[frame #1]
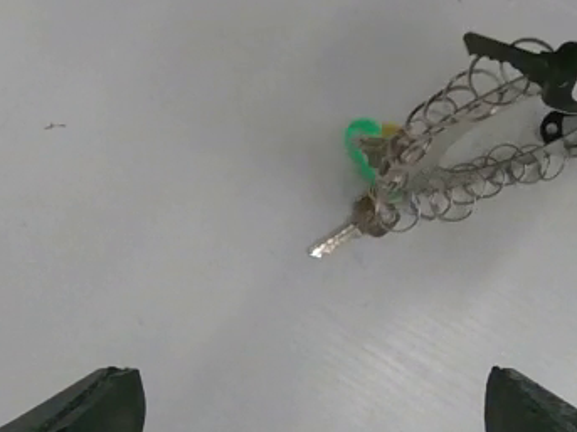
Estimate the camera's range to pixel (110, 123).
0.424 m
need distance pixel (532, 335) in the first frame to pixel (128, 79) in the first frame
0.267 m
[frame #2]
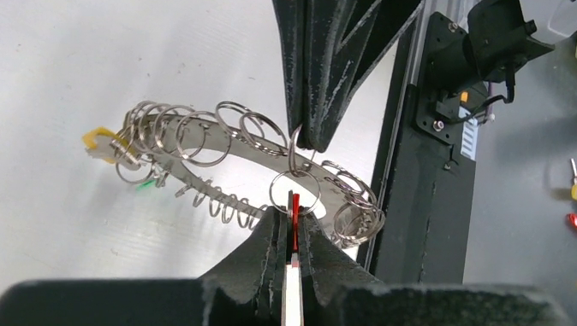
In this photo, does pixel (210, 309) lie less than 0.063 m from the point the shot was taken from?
yes
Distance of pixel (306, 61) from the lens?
0.126 m
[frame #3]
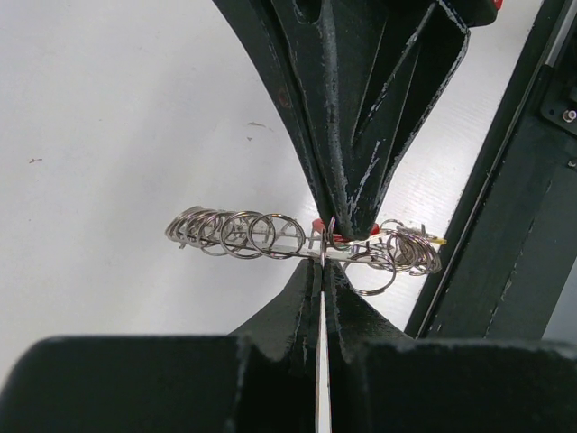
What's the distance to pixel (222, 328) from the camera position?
0.404 m
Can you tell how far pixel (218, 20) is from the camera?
0.410 m
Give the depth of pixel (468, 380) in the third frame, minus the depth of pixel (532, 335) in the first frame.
-0.355 m
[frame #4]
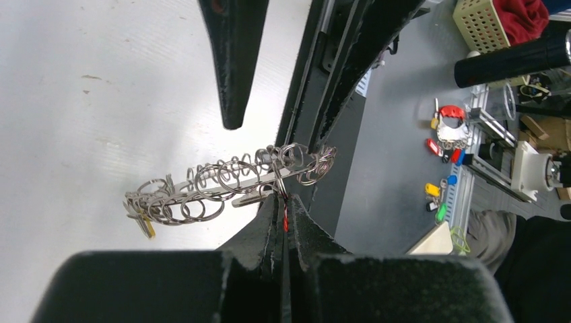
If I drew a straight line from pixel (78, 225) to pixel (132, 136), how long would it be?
0.106 m
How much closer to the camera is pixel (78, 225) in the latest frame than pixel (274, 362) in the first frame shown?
0.088 m
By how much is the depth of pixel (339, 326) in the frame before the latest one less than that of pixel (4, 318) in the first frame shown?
0.317 m
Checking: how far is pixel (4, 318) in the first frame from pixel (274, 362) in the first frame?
0.149 m
